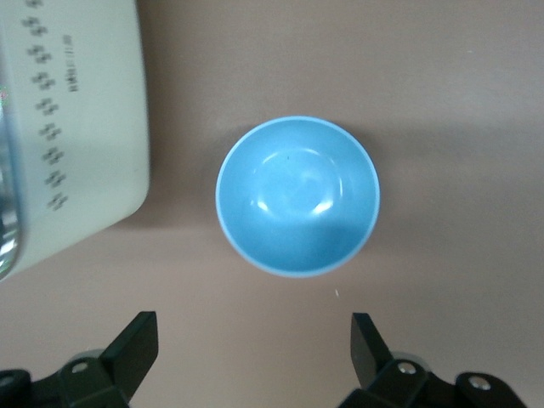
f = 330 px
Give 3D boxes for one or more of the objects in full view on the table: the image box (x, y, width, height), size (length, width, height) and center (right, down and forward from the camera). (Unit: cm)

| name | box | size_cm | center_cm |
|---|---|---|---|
| blue bowl | [216, 116, 164, 161] | [13.3, 13.2, 5.3] | [2.3, -0.9, 30.2] |

